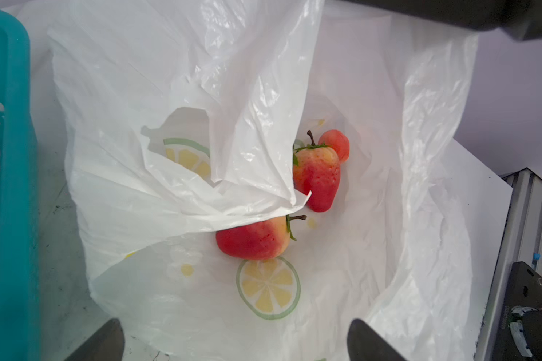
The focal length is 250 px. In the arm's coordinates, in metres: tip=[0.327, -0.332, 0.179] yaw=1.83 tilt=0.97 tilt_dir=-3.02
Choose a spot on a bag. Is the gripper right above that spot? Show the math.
Bag: at (190, 75)
Spot straight below the gripper: (201, 336)
Offset right in the image ≈ -0.028 m
Offset up in the image ≈ 0.110 m
Image right, in the arm's axes = (cos(yaw), sin(yaw)) = (cos(1.83), sin(1.83)) = (-0.256, 0.967)
Image up, in the arm's axes = (-sin(yaw), cos(yaw)) = (-0.967, -0.256)
Move = offset right * image right + offset up * image up = -0.028 * (-0.256, 0.967) + 0.110 * (-0.967, -0.256) = (-0.099, -0.055) m
New position = tip + move = (0.327, -0.332) + (-0.099, -0.055) = (0.228, -0.387) m
Length of the move = sqrt((-0.099)^2 + (-0.055)^2) = 0.113 m
Lined up (within 0.02 m)? 0.113 >= 0.02, so no
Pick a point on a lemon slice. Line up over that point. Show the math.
Lemon slice: at (267, 280)
Spot straight below the gripper: (201, 336)
Offset right in the image ≈ 0.065 m
Offset up in the image ≈ 0.048 m
Image right, in the arm's axes = (cos(yaw), sin(yaw)) = (cos(1.83), sin(1.83)) = (-0.256, 0.967)
Image up, in the arm's axes = (-sin(yaw), cos(yaw)) = (-0.967, -0.256)
Move = offset right * image right + offset up * image up = 0.065 * (-0.256, 0.967) + 0.048 * (-0.967, -0.256) = (-0.063, 0.051) m
New position = tip + move = (0.327, -0.332) + (-0.063, 0.051) = (0.264, -0.281) m
Length of the move = sqrt((-0.063)^2 + 0.051^2) = 0.081 m
Lined up before moving (within 0.02 m)? 0.081 >= 0.02, so no
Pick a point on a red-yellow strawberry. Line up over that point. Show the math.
Red-yellow strawberry: at (316, 160)
Spot straight below the gripper: (201, 336)
Offset right in the image ≈ 0.111 m
Offset up in the image ≈ 0.161 m
Image right, in the arm's axes = (cos(yaw), sin(yaw)) = (cos(1.83), sin(1.83)) = (-0.256, 0.967)
Image up, in the arm's axes = (-sin(yaw), cos(yaw)) = (-0.967, -0.256)
Move = offset right * image right + offset up * image up = 0.111 * (-0.256, 0.967) + 0.161 * (-0.967, -0.256) = (-0.184, 0.066) m
New position = tip + move = (0.327, -0.332) + (-0.184, 0.066) = (0.143, -0.266) m
Length of the move = sqrt((-0.184)^2 + 0.066^2) = 0.195 m
Lined up before moving (within 0.02 m)? 0.195 >= 0.02, so no
